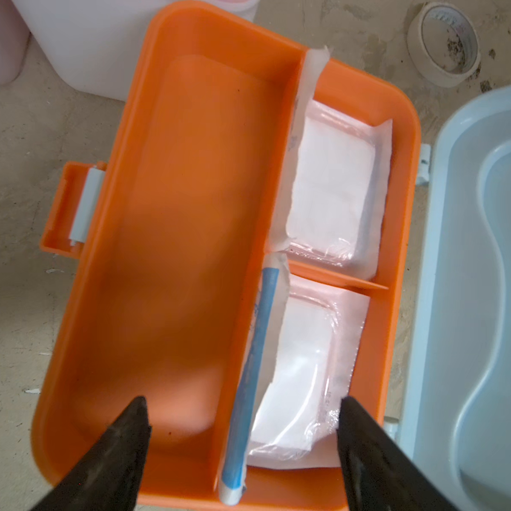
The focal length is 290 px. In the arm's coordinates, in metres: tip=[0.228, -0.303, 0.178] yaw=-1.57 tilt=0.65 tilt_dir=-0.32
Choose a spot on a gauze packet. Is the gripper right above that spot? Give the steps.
Gauze packet: at (333, 185)
Going straight down, the gripper lands at: (218, 369)
Error right in the image ≈ 0.066 m
Error up in the image ≈ 0.098 m
Image right, in the arm's axes = (cos(yaw), sin(yaw)) = (cos(-1.57), sin(-1.57)) = (0.001, -1.000)
Image up, in the arm's axes = (-sin(yaw), cos(yaw)) = (1.000, 0.001)
Move = error right * image right + error up * image up = 0.066 * (0.001, -1.000) + 0.098 * (1.000, 0.001) = (0.098, -0.066) m
New position = tip + move = (0.228, -0.303) + (0.098, -0.066) = (0.326, -0.369) m
Distance to move = sqrt(0.098^2 + (-0.066)^2) = 0.118 m
Lined up (within 0.02 m)? 0.118 >= 0.02, so no
